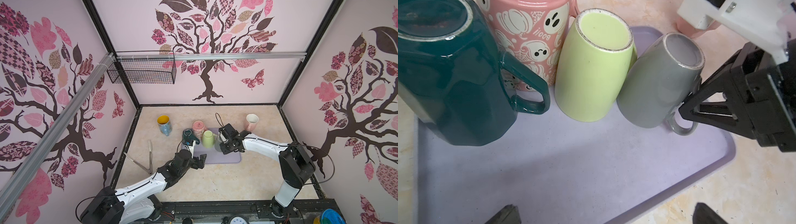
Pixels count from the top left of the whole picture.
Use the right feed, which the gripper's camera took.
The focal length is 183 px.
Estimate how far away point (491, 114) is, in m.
0.164
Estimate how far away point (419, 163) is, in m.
0.162
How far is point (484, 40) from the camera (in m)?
0.126
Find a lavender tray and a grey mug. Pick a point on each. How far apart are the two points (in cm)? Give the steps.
Lavender tray: at (566, 168), depth: about 20.2 cm
Grey mug: at (658, 80), depth: about 19.8 cm
Difference across the image: about 13.6 cm
Depth difference = 20.2 - 19.8 = 0.4 cm
Straight-line distance = sqrt(difference across the image^2 + depth difference^2) = sqrt(13.6^2 + 0.4^2) = 13.6 cm
